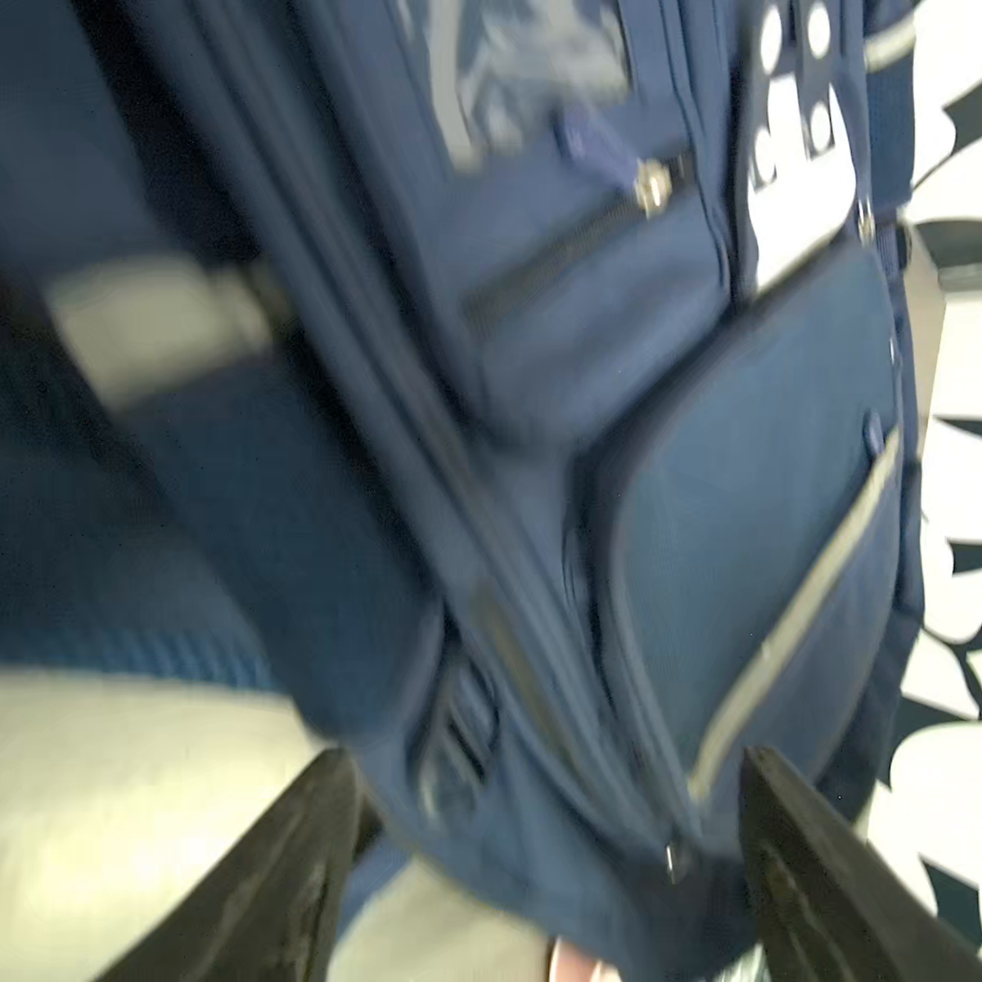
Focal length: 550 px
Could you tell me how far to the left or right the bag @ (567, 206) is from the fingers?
0.9 centimetres to the right
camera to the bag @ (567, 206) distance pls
13.2 centimetres
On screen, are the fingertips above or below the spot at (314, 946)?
above
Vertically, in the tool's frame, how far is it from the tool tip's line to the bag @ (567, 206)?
8.2 centimetres up
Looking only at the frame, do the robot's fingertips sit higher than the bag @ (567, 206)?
no
